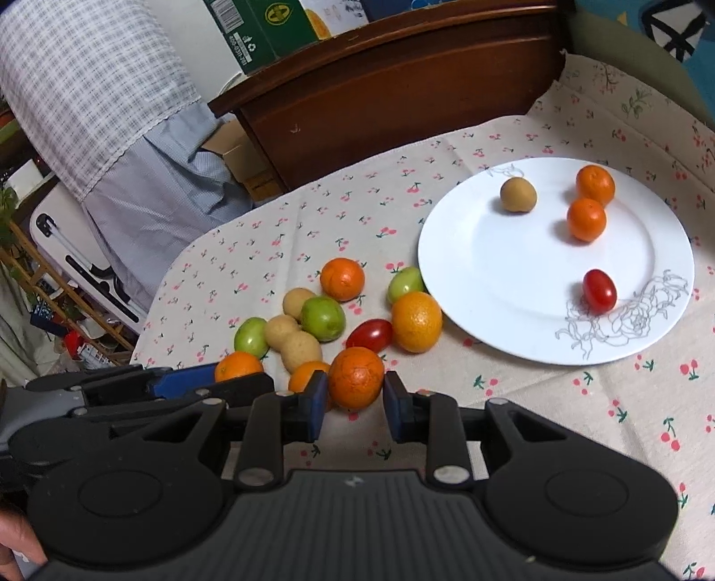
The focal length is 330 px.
Depth difference? point [371, 381] vs. point [462, 524].
(A) 7.1 centimeters
(B) 10.2 centimeters
(C) 4.9 centimeters
(D) 14.8 centimeters
=> (B)
If I'm looking through this camera, how far away is point [107, 357]?
(A) 91.0 centimeters
(B) 45.7 centimeters
=> (A)
Distance of point [317, 268] from the lens?
(A) 6.8 centimeters
(B) 14.1 centimeters
(C) 29.2 centimeters
=> (C)
Can you tell how far point [295, 141] is from the camera?
(A) 27.0 centimeters
(B) 10.8 centimeters
(C) 42.7 centimeters
(D) 17.0 centimeters
=> (C)
Where along the depth axis is point [200, 177], counting from the camera?
(A) 36.2 centimeters
(B) 57.7 centimeters
(C) 91.9 centimeters
=> (B)
